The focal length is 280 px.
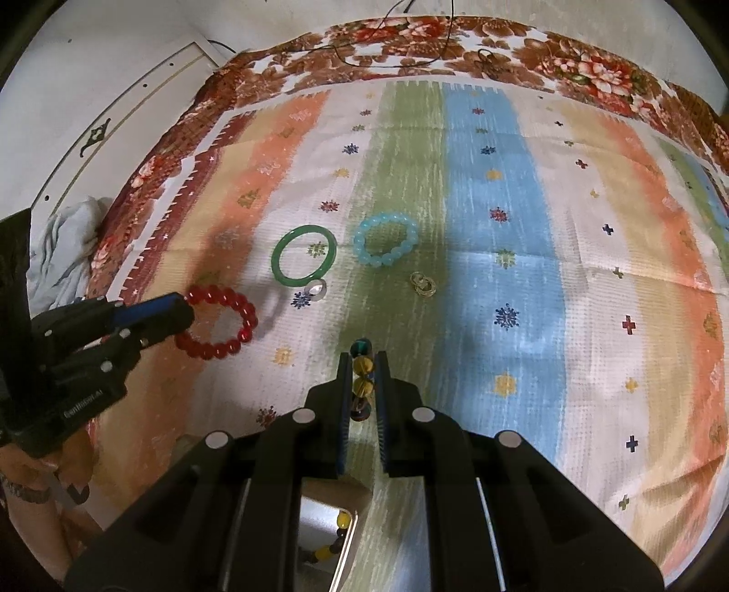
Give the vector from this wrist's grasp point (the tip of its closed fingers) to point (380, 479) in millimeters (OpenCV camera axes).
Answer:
(11, 107, 54)

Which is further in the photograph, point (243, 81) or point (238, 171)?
point (243, 81)

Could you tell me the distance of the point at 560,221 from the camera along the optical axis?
245mm

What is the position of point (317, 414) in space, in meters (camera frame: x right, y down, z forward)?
(-0.015, 0.038, 0.082)

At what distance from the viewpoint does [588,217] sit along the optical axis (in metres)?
0.238

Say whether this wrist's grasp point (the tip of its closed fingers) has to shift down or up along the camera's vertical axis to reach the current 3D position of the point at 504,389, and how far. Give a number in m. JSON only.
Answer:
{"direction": "down", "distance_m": 0.039}

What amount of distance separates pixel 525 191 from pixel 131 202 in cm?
76.9

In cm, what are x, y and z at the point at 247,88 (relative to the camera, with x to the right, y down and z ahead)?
(-33.2, -58.7, 58.2)

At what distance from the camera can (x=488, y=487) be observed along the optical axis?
0.056 metres

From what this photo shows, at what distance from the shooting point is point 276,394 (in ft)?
0.751

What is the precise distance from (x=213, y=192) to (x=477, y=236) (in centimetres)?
39.8

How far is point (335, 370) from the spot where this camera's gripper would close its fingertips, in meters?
0.108

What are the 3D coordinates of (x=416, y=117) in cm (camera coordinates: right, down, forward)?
(8.1, -27.7, 36.9)

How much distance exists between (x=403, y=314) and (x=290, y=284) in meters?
0.119

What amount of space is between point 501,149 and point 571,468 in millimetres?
374

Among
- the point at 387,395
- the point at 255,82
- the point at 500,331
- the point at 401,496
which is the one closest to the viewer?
the point at 387,395

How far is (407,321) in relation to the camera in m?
0.238

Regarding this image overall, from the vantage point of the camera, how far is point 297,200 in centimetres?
33.0

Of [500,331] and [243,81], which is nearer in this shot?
[500,331]

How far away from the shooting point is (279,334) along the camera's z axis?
0.255m

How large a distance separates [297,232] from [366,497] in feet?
0.900

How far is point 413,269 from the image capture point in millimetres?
258

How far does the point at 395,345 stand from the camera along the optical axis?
0.230 m

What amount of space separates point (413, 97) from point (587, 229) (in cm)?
35.9

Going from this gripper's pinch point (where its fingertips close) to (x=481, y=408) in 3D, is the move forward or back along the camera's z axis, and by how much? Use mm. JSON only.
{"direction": "forward", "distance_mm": 63}

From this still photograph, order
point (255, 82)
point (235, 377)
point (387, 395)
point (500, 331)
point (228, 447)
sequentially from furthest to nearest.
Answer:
point (255, 82) > point (235, 377) > point (500, 331) > point (387, 395) > point (228, 447)

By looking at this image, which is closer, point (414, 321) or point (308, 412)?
point (308, 412)
